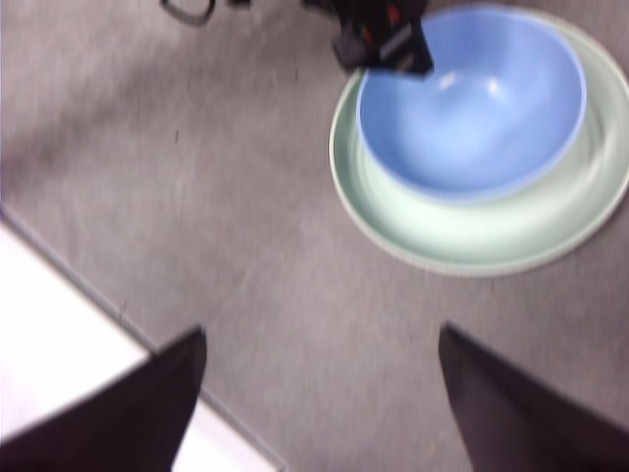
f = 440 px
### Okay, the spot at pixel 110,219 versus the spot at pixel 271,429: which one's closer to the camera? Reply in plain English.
The spot at pixel 110,219 and the spot at pixel 271,429 differ in depth, and the closer of them is the spot at pixel 271,429.

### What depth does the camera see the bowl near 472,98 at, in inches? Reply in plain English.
From the viewpoint of this photo, the bowl near 472,98 is 13 inches away.

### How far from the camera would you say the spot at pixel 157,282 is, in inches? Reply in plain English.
The spot at pixel 157,282 has a depth from the camera of 14 inches.

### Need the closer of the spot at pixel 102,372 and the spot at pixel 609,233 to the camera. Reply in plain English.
Between the spot at pixel 102,372 and the spot at pixel 609,233, the one that comes first in depth is the spot at pixel 609,233.

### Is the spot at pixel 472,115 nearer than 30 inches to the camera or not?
Yes.

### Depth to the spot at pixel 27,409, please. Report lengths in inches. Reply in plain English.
The camera sees the spot at pixel 27,409 at a depth of 14 inches.

